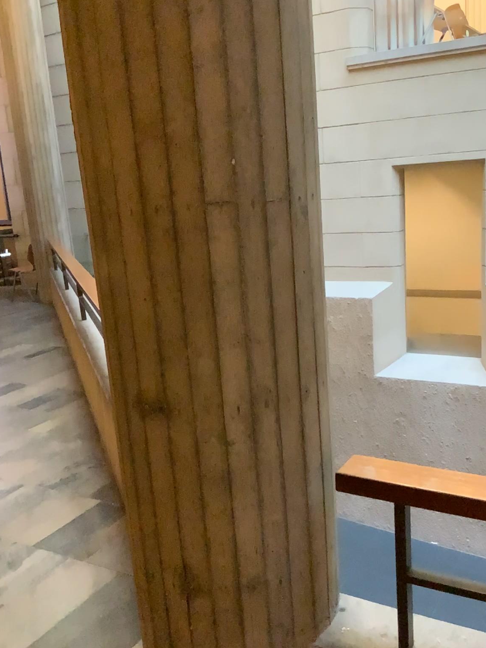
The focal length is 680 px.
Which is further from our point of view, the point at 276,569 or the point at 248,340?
the point at 276,569

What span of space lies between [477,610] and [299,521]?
498 millimetres

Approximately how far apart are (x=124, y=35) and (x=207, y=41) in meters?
0.16

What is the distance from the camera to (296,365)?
58.7 inches

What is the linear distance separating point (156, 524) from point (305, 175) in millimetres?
857

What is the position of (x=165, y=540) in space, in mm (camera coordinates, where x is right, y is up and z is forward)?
(-177, -497, 1551)

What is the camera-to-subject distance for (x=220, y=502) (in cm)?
148

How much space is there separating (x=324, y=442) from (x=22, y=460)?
9.74 feet

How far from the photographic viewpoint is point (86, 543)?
3.06 meters

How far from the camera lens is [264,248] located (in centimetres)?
139

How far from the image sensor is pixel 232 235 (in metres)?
1.36

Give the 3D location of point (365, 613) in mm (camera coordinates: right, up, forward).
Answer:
(313, -736, 1708)

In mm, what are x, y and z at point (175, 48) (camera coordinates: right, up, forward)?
(-127, 519, 1275)

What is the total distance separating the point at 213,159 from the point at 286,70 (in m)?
0.25

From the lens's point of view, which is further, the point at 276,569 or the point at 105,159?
the point at 276,569

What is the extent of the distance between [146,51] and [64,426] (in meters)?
3.61

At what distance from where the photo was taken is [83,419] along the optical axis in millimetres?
4583

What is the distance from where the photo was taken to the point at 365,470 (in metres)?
1.50

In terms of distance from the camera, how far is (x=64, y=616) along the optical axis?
255cm

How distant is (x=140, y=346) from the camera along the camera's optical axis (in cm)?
144
